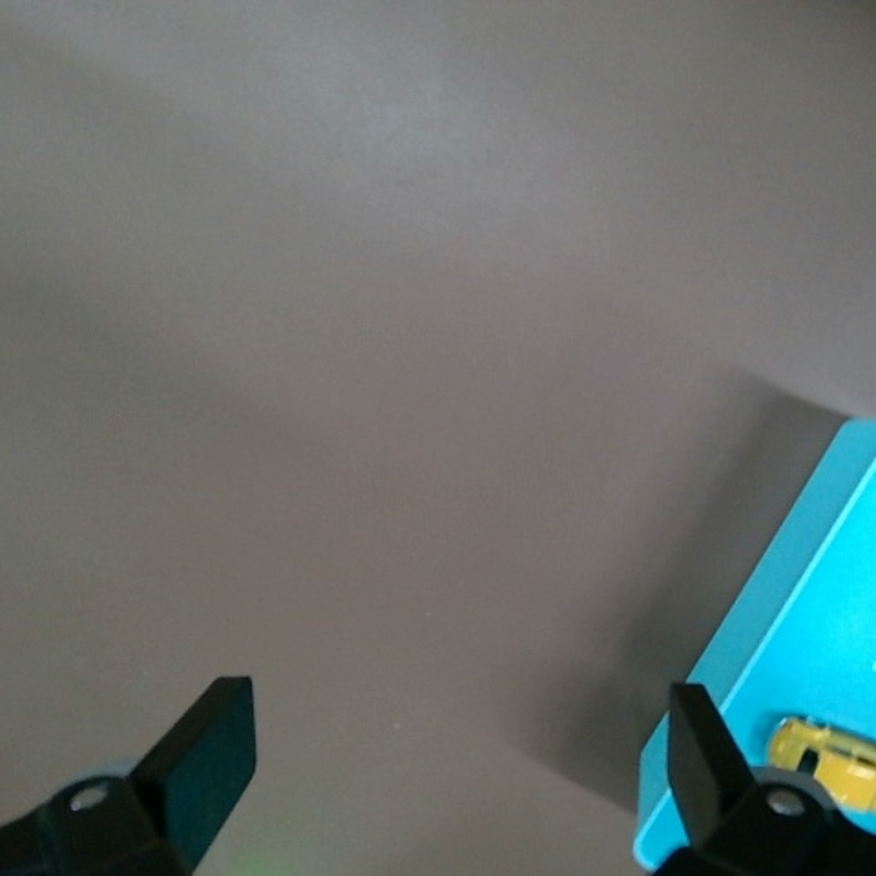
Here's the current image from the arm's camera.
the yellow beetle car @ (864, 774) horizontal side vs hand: right
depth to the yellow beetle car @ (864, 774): 480 mm
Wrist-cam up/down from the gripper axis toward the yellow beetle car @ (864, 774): down
